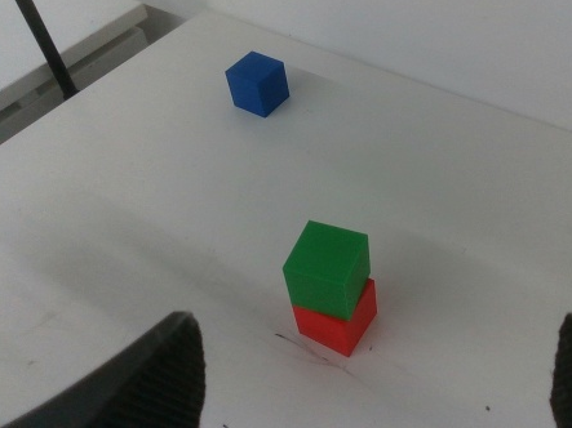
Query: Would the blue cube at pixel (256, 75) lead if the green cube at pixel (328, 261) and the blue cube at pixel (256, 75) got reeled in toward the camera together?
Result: no
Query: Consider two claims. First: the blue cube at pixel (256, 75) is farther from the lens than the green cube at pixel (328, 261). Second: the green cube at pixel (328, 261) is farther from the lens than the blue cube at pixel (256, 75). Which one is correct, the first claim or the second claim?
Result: the first claim
